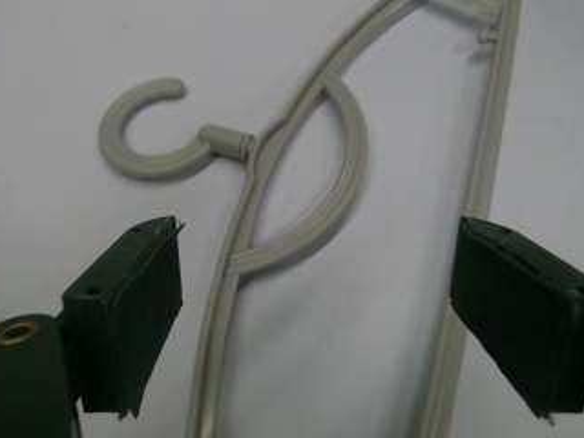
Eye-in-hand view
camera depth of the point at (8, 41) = 23.4 centimetres
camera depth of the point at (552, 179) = 19.2 centimetres
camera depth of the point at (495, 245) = 8.5 centimetres
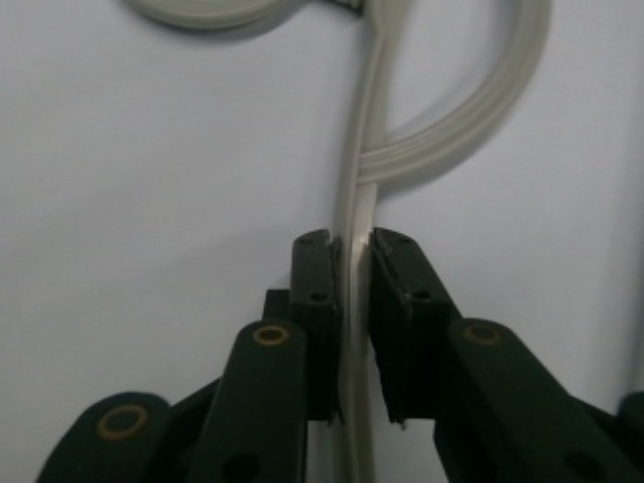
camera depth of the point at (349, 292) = 9.4 centimetres
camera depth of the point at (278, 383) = 6.0 centimetres
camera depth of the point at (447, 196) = 10.9 centimetres
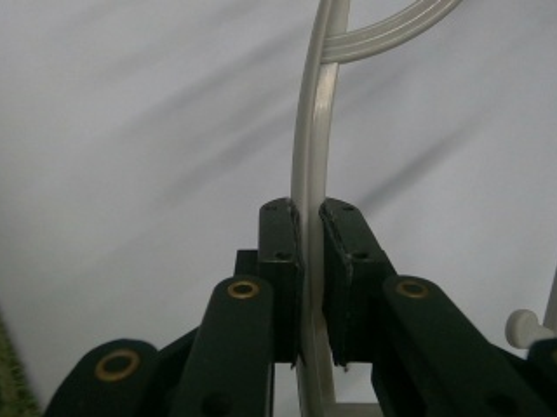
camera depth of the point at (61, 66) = 23.2 centimetres
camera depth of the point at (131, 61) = 23.3 centimetres
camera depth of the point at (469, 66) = 23.0 centimetres
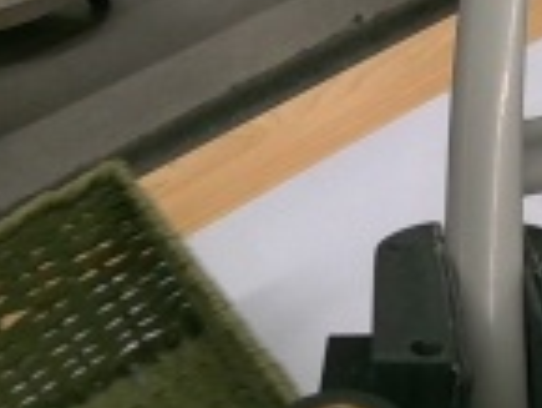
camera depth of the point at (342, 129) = 57.4 centimetres
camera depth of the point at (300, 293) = 45.3 centimetres
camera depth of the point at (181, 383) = 42.1 centimetres
